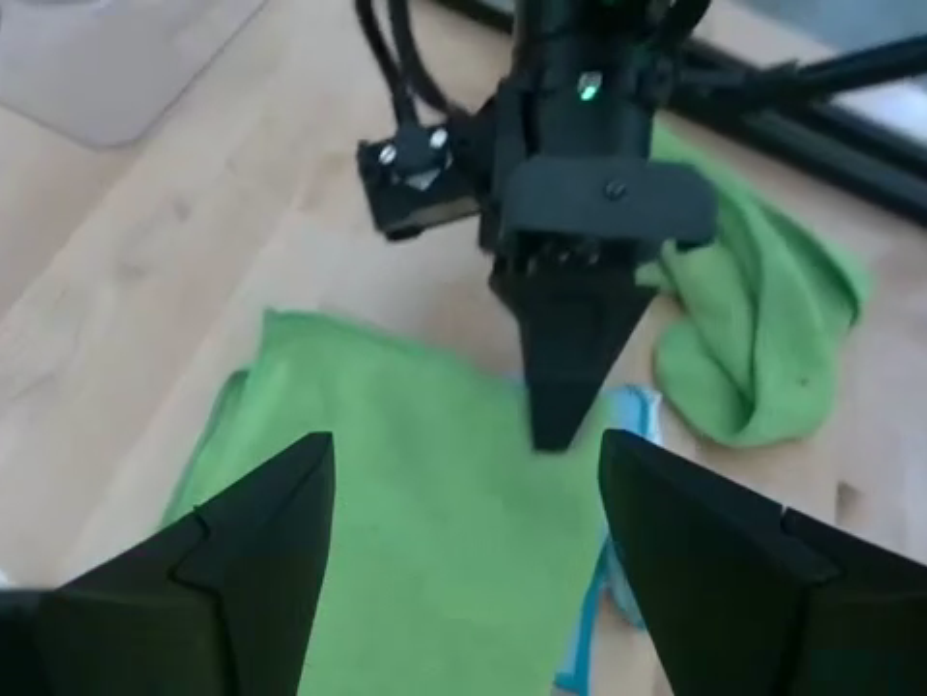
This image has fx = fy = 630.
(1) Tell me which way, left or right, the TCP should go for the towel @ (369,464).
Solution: left
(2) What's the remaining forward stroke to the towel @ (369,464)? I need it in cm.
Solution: 15.5 cm
